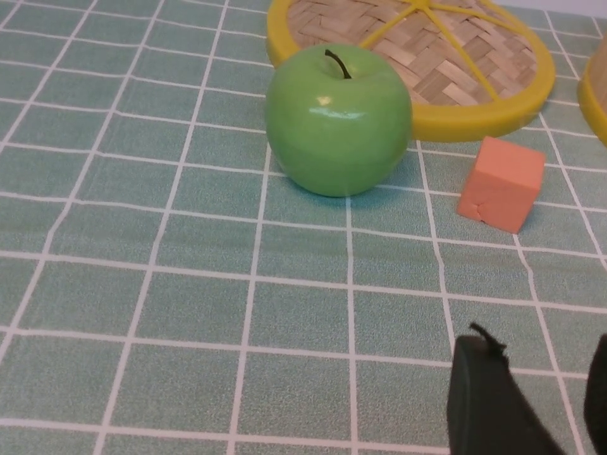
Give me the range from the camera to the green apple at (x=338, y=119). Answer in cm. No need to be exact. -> 28
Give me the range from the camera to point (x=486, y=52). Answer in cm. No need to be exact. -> 41
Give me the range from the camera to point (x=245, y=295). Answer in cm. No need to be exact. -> 27
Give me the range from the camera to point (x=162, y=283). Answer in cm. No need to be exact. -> 27
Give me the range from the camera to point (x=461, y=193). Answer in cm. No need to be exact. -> 32
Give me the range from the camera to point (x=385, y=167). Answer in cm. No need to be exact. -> 30
